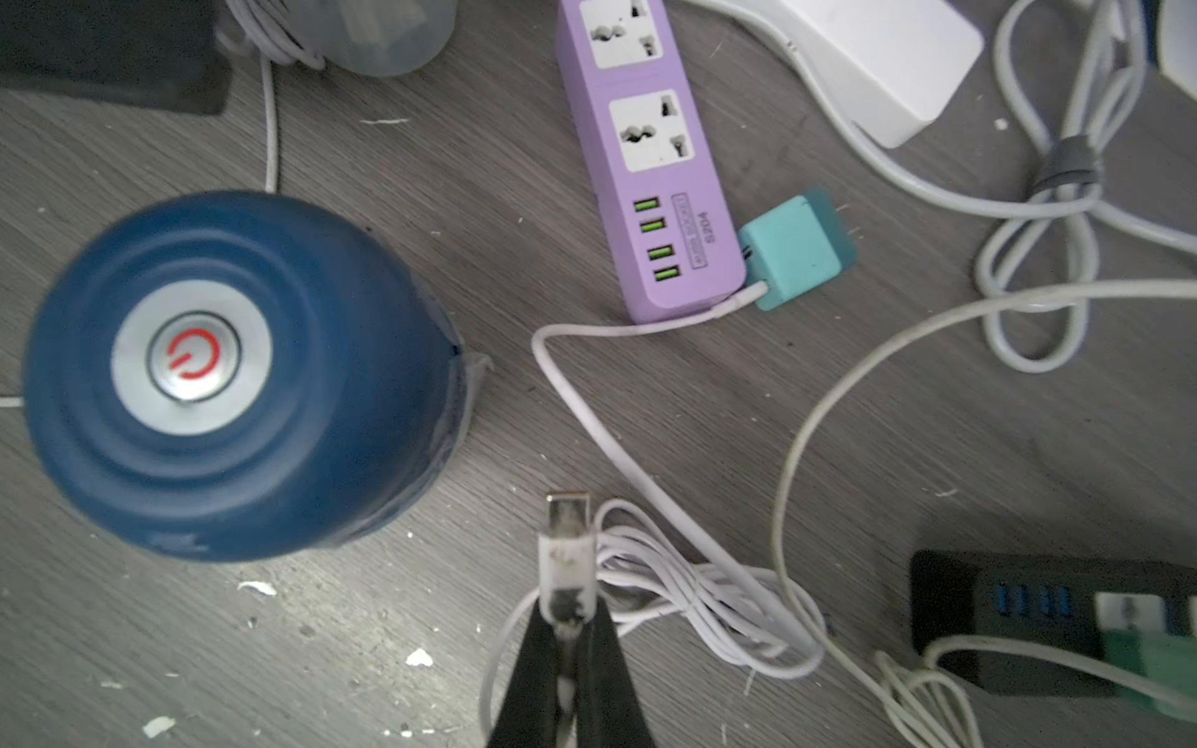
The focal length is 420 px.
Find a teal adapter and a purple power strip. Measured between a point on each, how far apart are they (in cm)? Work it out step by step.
Teal adapter: at (793, 253), depth ≈ 19.4 cm
Purple power strip: at (654, 169), depth ≈ 19.0 cm
Difference in the image plane ≈ 7.4 cm
Depth difference = 19.4 - 19.0 = 0.4 cm
Total distance = sqrt(difference in the image plane^2 + depth difference^2) = sqrt(7.4^2 + 0.4^2) = 7.4 cm
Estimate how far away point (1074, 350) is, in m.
0.227
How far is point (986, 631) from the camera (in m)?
0.178
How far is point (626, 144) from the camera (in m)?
0.190
